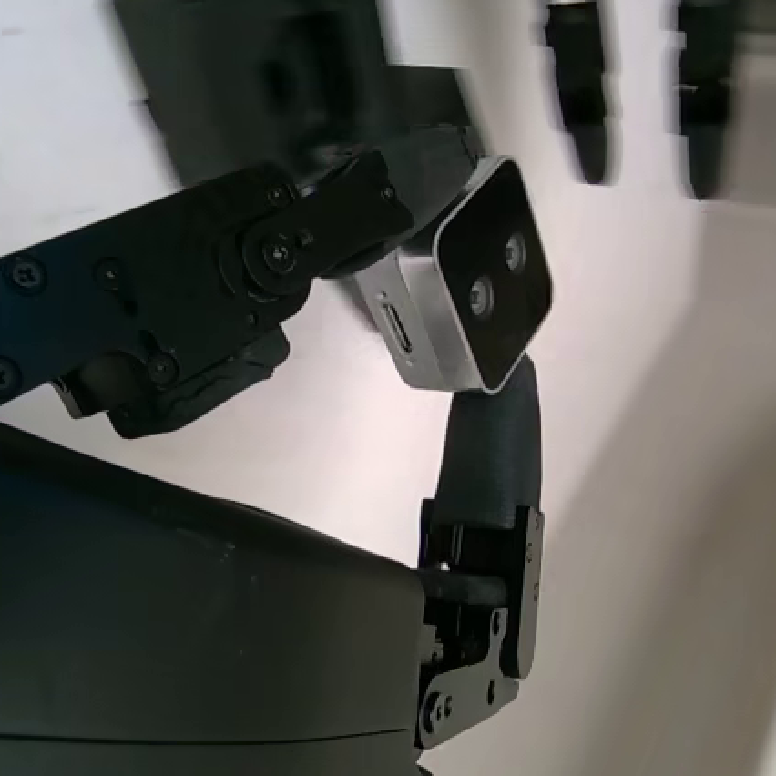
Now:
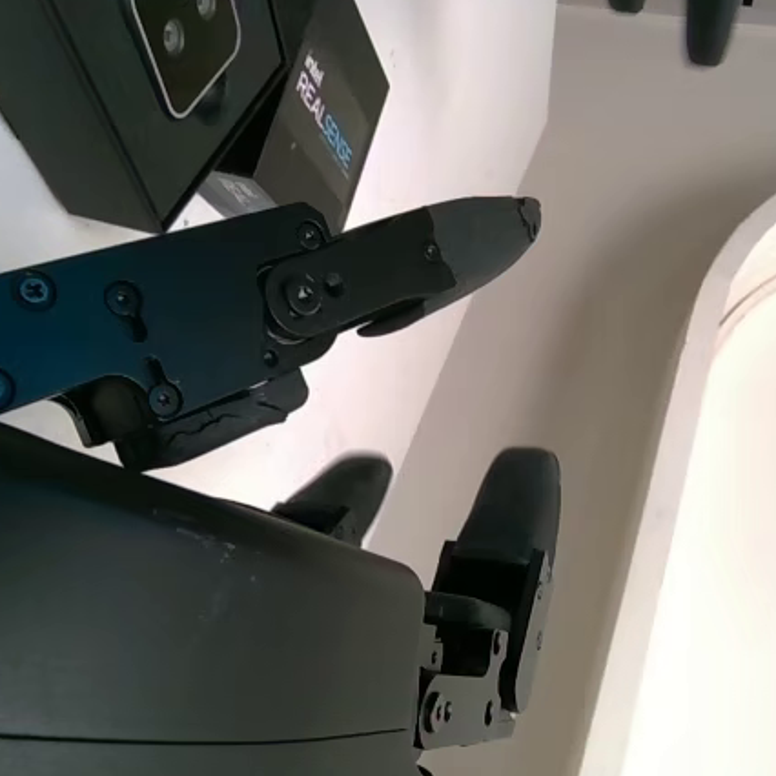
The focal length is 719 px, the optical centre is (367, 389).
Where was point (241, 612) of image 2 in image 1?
on the gripper
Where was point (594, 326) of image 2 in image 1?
[732, 501]
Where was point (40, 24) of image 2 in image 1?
[194, 78]
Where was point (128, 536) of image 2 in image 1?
on the gripper
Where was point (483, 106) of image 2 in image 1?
[623, 264]
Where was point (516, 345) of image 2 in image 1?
[643, 508]
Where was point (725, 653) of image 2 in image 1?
out of view
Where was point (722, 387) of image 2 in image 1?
out of view
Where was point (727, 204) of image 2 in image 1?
out of view
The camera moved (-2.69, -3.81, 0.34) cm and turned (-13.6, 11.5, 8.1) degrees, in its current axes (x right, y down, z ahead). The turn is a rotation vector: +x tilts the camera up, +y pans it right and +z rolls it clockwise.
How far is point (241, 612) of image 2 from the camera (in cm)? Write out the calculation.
Match in image 1: it moves with the camera, so can't triangulate
Depth by eye: about 7.1 cm
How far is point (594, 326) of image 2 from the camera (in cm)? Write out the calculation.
Match in image 1: (732, 501)
Lens distortion: small
With the camera's turn undone = (732, 501) rotated by (13.6, -11.5, -8.1) degrees = (564, 289)
Disparity in y = 289 - 326 = -37 px
Pixels from centre = 289 - 389 = -100 px
Depth = (focal length * move down - pixels from centre * move ahead) / disparity = (719 * (-3.81) - (-100) * 0.34) / (-37) = (-2739.39 - (-34)) / (-37) = -2705.39 / (-37) = 73.1 cm
